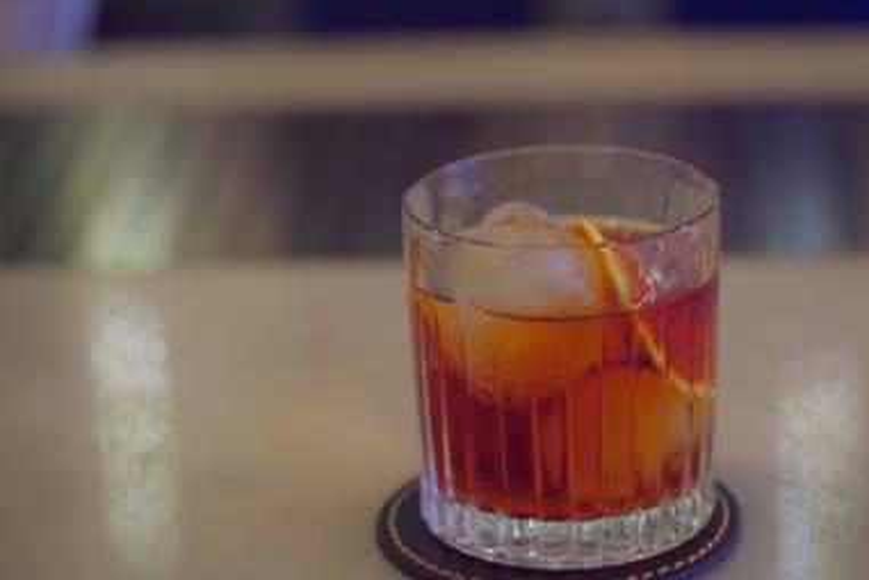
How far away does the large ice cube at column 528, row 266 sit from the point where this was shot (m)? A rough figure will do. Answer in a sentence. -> The large ice cube at column 528, row 266 sits 0.72 meters from the camera.
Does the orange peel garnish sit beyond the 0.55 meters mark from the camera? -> Yes.
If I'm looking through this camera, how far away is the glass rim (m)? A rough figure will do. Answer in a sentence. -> The glass rim is at a depth of 0.81 meters.
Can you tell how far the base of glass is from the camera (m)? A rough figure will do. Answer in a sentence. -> The distance between the camera and the base of glass comes out to 0.74 meters.
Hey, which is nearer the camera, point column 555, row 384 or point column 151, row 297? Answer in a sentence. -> Comparing point column 555, row 384 with point column 151, row 297, the nearer to the camera is point column 555, row 384.
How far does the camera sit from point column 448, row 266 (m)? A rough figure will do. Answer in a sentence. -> The camera sees point column 448, row 266 at a depth of 0.74 meters.
